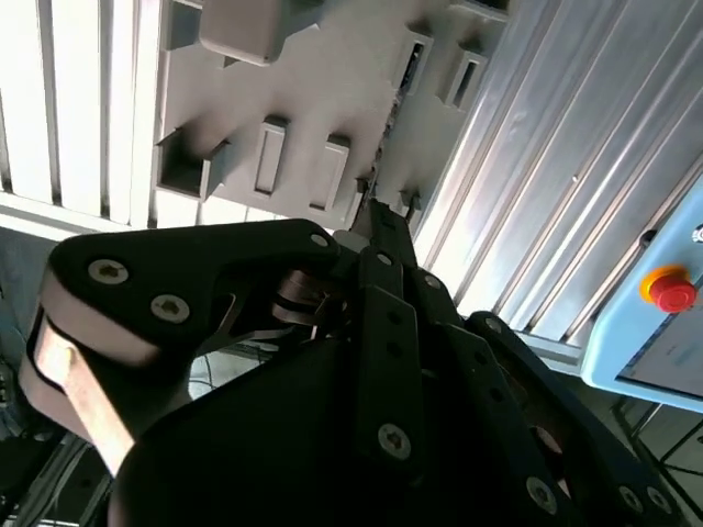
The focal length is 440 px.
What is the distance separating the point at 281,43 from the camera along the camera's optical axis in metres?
0.17

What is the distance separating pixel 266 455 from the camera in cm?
6.3

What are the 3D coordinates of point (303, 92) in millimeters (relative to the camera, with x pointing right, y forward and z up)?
(-32, 303, 117)

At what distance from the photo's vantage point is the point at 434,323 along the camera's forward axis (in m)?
0.11

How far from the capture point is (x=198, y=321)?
0.247 feet

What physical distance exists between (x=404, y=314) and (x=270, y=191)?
0.836 feet

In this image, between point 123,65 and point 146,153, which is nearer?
point 123,65

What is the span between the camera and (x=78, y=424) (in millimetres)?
85

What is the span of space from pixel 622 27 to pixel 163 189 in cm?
32.6

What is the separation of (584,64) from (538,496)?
1.014ft

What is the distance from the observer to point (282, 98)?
0.30 metres

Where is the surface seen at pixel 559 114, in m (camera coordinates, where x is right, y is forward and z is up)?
(0.150, 0.310, 0.104)

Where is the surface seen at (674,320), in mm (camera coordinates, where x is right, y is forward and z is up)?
(277, 366, -51)

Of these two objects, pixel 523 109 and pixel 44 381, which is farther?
pixel 523 109

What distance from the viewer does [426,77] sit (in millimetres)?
295

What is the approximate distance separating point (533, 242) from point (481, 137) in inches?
4.13

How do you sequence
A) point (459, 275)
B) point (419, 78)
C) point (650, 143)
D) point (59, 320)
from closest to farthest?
1. point (59, 320)
2. point (419, 78)
3. point (650, 143)
4. point (459, 275)

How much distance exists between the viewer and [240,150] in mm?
328

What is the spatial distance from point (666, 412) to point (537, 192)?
1760 millimetres

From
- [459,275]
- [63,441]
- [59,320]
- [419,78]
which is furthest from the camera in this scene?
[63,441]

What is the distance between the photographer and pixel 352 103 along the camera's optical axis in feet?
1.00

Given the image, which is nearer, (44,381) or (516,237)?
(44,381)

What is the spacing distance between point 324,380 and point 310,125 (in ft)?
0.86
